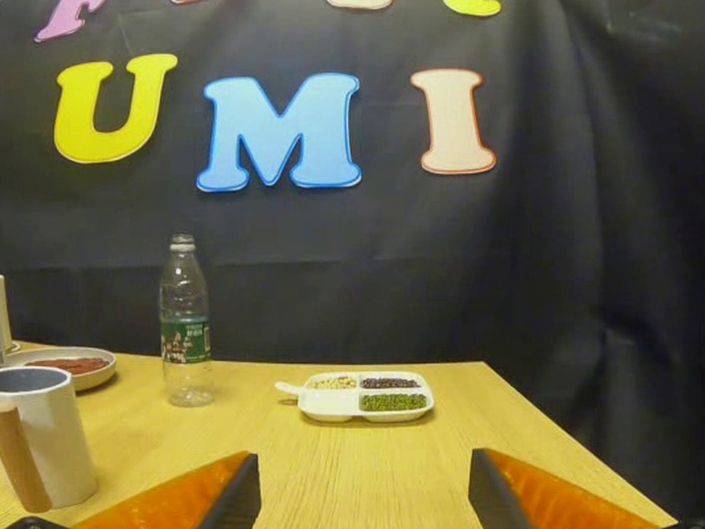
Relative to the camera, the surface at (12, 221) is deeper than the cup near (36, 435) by 62 cm.
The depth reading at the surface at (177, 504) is 10 cm.
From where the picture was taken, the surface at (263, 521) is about 24 cm away.
